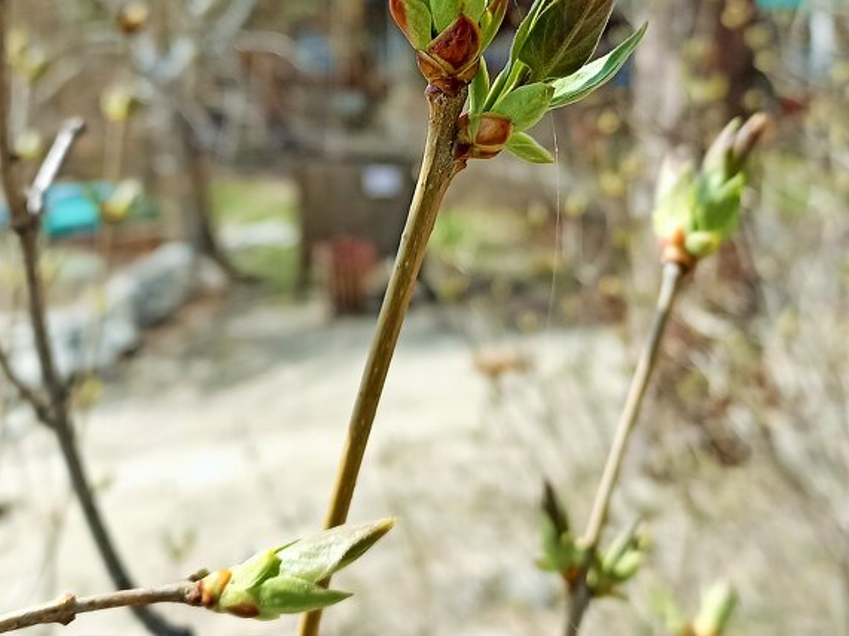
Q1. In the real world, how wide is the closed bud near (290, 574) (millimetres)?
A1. approximately 7 mm

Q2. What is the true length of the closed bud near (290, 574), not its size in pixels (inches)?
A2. approximately 0.9 in

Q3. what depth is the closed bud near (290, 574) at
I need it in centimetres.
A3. approximately 15.2 cm

